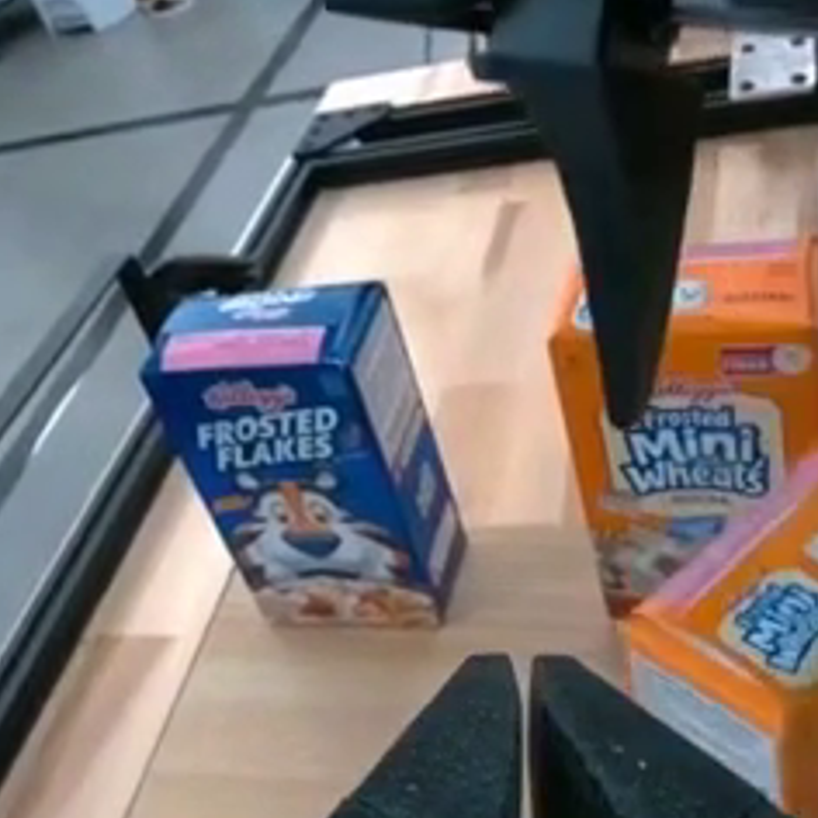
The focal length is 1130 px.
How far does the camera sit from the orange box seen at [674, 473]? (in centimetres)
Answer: 32.3 cm
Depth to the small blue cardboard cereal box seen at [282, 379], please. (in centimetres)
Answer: 33.4 cm
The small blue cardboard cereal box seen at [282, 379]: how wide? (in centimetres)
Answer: 7.9 cm
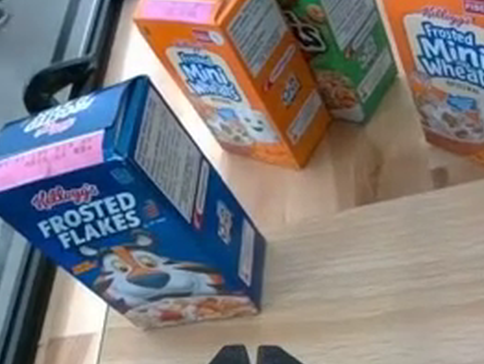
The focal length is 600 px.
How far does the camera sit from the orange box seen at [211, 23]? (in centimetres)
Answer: 30.1 cm
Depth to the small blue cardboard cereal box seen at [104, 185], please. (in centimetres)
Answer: 21.9 cm
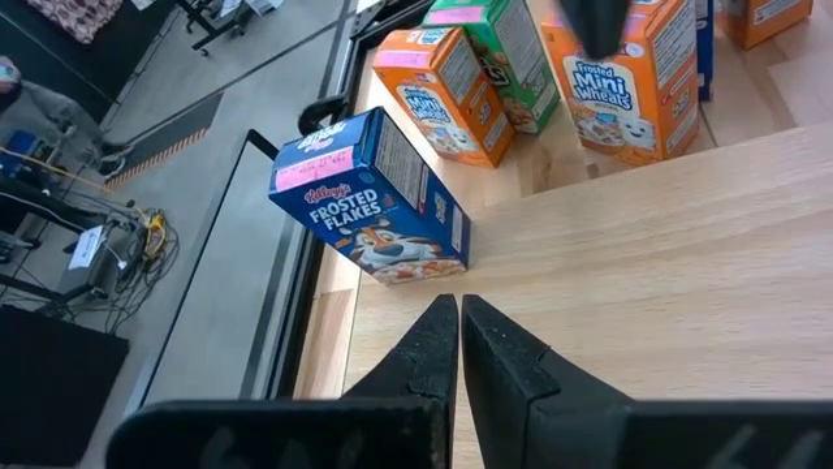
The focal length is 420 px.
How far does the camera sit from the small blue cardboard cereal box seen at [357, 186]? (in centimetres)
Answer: 22.1 cm
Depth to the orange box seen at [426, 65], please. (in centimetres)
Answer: 30.1 cm
